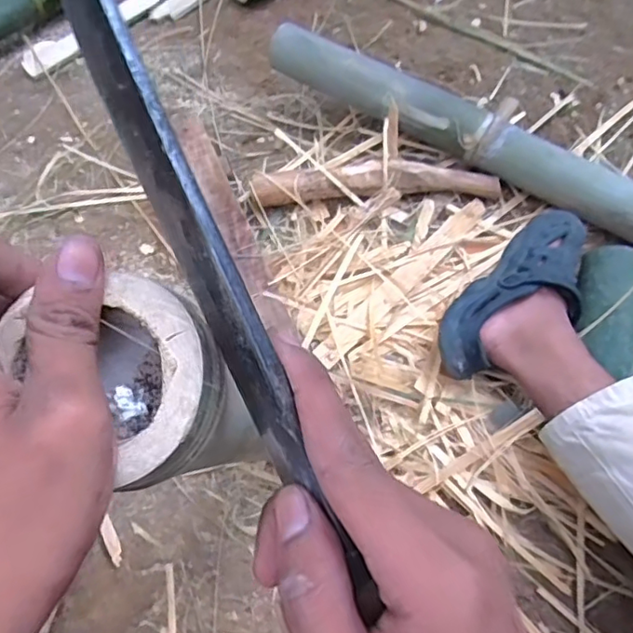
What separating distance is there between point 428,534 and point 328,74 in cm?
81.7

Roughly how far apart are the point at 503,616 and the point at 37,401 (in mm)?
139

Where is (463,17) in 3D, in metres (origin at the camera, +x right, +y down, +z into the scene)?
(0.264, -0.539, 1.055)

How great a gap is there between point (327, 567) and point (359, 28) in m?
1.051

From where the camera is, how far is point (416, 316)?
733mm

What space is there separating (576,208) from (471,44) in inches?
15.40

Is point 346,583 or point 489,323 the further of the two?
point 489,323

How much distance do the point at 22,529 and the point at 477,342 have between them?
54.8 centimetres

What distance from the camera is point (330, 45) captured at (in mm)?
870

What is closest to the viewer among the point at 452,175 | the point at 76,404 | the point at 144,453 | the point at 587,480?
the point at 76,404

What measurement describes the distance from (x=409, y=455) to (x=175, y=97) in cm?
74.1

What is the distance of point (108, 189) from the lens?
2.908 feet

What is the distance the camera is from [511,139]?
812 millimetres

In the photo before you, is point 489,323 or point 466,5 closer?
point 489,323

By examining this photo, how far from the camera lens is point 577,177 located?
31.18 inches

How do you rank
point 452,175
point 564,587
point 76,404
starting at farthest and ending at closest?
point 452,175, point 564,587, point 76,404

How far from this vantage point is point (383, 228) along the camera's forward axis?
0.804 metres

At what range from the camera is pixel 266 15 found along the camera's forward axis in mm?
1115

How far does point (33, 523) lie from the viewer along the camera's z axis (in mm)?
151

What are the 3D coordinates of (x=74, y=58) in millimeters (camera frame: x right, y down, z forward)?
(-442, -470, 1068)

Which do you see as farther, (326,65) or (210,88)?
(210,88)

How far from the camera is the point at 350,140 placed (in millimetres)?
915

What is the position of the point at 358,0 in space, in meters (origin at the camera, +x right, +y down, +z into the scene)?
(0.078, -0.584, 1.083)
